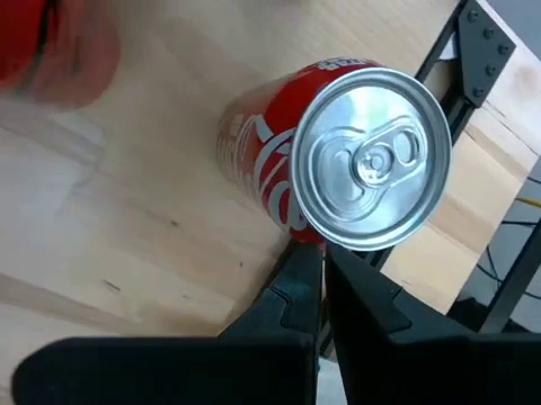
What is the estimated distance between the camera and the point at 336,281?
87 mm

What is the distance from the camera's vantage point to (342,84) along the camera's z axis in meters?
0.104

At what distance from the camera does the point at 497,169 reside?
0.328m

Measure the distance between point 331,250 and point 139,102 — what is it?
0.495 ft

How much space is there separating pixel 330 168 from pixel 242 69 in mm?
125

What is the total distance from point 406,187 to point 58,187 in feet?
0.709

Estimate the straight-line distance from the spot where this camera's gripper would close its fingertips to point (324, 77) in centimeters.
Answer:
5.5

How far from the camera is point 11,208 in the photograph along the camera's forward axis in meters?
0.236

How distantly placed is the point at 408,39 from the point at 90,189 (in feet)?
0.751

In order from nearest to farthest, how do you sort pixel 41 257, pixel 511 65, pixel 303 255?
pixel 303 255
pixel 41 257
pixel 511 65

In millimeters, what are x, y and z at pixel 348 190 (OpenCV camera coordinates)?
(25, -4, 113)

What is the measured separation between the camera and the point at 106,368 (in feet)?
0.116

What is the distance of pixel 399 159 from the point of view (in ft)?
0.377

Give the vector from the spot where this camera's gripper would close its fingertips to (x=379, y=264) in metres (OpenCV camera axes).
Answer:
(0.071, 0.033, 0.185)

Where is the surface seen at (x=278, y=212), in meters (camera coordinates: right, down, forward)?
(0.003, 0.003, 0.124)

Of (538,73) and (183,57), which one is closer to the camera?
(183,57)

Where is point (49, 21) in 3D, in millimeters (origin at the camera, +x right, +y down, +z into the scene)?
(-54, -44, 92)

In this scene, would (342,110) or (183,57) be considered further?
(183,57)

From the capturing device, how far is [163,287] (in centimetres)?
27.1

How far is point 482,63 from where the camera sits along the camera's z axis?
0.904 feet

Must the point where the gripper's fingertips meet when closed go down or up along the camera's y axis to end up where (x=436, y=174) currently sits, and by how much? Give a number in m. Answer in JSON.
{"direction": "up", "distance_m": 0.027}

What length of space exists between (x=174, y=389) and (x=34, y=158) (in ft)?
0.798

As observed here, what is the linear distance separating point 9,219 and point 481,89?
13.61 inches

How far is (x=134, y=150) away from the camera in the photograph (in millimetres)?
247

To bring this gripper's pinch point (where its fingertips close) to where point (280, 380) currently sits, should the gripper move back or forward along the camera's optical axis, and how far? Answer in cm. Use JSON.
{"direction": "back", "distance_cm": 7.3}

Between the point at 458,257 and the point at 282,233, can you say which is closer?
the point at 282,233

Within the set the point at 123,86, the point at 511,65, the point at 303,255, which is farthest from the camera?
the point at 511,65
